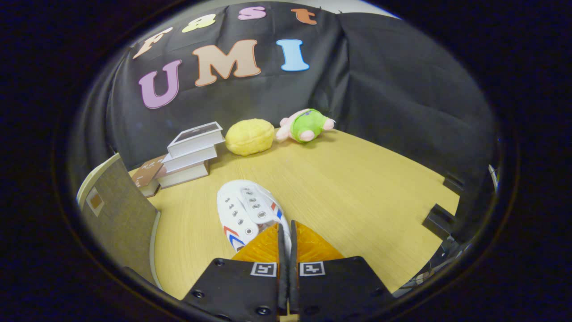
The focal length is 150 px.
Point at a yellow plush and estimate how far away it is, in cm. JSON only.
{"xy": [249, 137], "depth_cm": 39.3}
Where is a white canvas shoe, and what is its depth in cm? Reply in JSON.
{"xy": [249, 207], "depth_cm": 17.3}
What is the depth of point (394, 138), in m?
0.66
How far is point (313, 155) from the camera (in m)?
0.39
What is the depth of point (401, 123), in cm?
58.2
